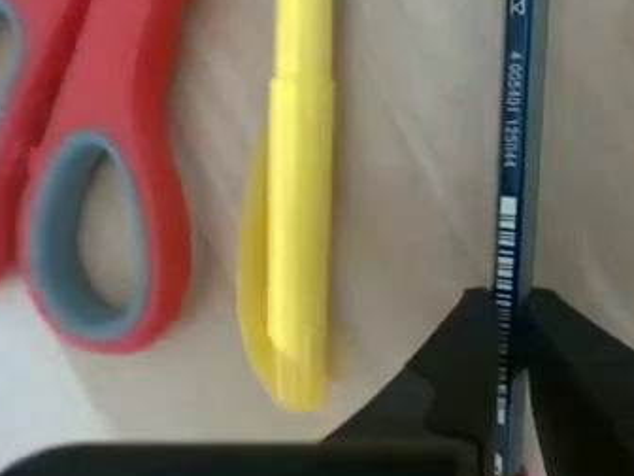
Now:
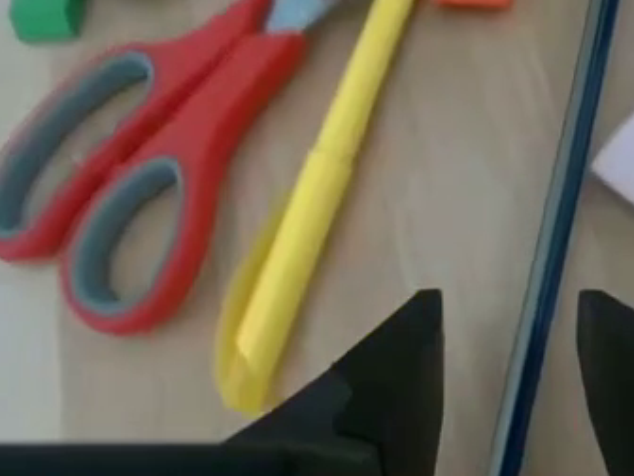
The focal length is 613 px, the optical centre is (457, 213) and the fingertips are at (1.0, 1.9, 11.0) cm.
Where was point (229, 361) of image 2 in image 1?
[269, 360]
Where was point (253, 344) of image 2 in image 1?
[291, 337]
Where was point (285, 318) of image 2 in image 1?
[316, 294]
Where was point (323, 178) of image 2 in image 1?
[302, 113]
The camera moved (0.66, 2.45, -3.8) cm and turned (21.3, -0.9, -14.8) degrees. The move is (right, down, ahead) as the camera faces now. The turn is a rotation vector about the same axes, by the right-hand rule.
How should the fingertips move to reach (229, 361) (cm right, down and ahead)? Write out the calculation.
Same point in image 1: (269, 360)
Lens distortion: small
With the camera's turn undone = (269, 360) rotated by (-21.3, 0.9, 14.8) degrees = (181, 568)
Shift in y = 568 − 361 = 207 px
Pixels from centre = 568 − 213 = 355 px
Depth = (focal length × move down − pixels from centre × move ahead) ÷ shift = (613 × 2.45 − 355 × (-3.8)) ÷ 207 = (1501.85 − (-1349)) ÷ 207 = 2850.85 ÷ 207 = 13.8 cm
Right of the camera = (x − centre x) × depth ÷ focal length = (229 − 457) × 13.8 ÷ 613 = -5.1 cm
Down from the camera = (y − centre y) × depth ÷ focal length = (361 − 213) × 13.8 ÷ 613 = 3.3 cm
From the fingertips = (right, down, depth) − fingertips = (-5.1, 3.3, 13.8) − (1.0, 1.9, 11.0) = (-6.1, 1.4, 2.8) cm
Between the fingers? no
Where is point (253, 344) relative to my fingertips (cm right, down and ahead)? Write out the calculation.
Same point in image 1: (291, 337)
Lens distortion: small
With the camera's turn undone = (291, 337) rotated by (-21.3, 0.9, 14.8) degrees = (216, 546)
Shift in y = 546 − 344 = 202 px
Pixels from centre = 546 − 213 = 333 px
Depth = (focal length × move down − pixels from centre × move ahead) ÷ shift = (613 × 2.45 − 333 × (-3.8)) ÷ 202 = (1501.85 − (-1265.4)) ÷ 202 = 2767.25 ÷ 202 = 13.7 cm
Right of the camera = (x − centre x) × depth ÷ focal length = (253 − 457) × 13.7 ÷ 613 = -4.6 cm
Down from the camera = (y − centre y) × depth ÷ focal length = (344 − 213) × 13.7 ÷ 613 = 2.9 cm
From the fingertips = (right, down, depth) − fingertips = (-4.6, 2.9, 13.7) − (1.0, 1.9, 11.0) = (-5.6, 1.0, 2.7) cm
Between the fingers? no
